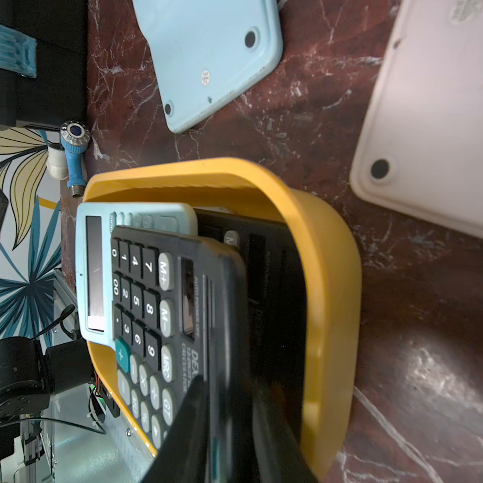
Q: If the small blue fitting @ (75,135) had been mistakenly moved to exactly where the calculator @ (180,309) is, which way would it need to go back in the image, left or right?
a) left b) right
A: a
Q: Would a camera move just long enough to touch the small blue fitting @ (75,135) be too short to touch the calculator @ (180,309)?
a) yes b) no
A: b
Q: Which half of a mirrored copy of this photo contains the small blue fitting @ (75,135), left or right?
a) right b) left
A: a
